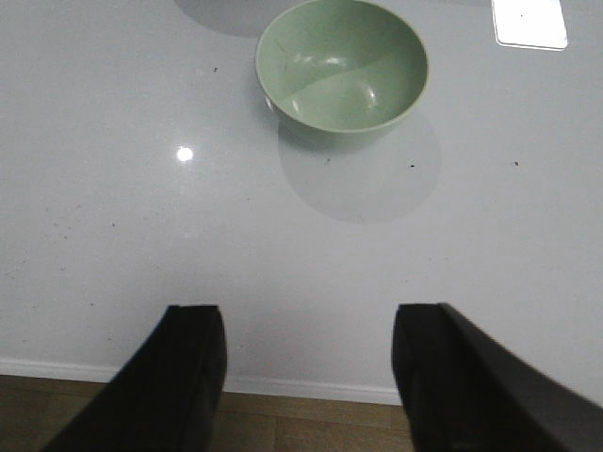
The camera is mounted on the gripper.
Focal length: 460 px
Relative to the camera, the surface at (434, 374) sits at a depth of 87 millimeters.
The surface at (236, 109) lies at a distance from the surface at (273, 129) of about 39 millimeters.
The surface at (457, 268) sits 354 millimeters from the camera.
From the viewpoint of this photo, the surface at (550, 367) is 325 millimeters away.
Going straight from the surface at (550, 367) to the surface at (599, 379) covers 34 millimeters.
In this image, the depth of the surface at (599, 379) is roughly 324 millimeters.
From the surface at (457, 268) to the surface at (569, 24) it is 301 millimeters.
